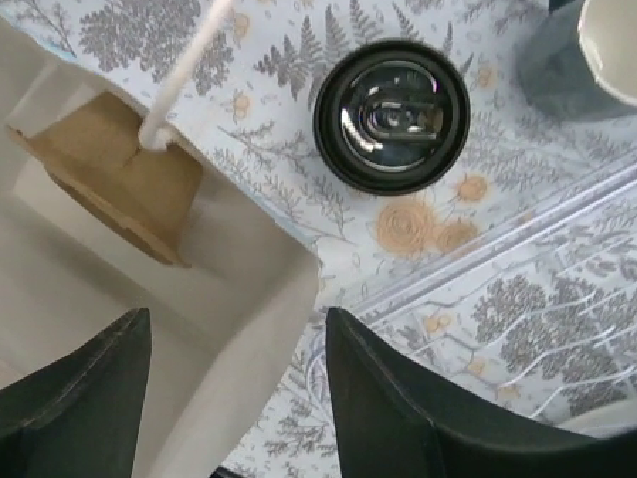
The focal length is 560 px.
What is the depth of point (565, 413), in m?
0.419
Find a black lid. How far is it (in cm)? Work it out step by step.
Location: (390, 114)
Edges: (391, 40), (391, 195)
Size in pixels = 195 − 40 = 155 px
True size ≈ 8.6 cm
Distance from the camera = focal length × true size / size in pixels = 560 × 8.6 / 155 = 31.1 cm
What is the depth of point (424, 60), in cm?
30.7
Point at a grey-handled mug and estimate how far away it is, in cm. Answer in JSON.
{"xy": [612, 54], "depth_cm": 31.1}
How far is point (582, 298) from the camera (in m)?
0.411
